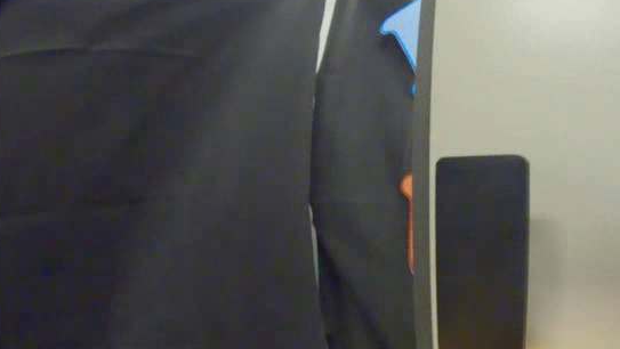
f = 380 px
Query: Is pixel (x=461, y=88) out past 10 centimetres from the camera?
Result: Yes.
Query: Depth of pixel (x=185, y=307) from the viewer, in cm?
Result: 69.0
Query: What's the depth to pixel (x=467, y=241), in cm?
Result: 9.7
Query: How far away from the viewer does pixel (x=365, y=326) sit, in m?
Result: 0.876
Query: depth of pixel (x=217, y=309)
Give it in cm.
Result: 73.2
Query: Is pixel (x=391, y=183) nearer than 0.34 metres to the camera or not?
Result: No.
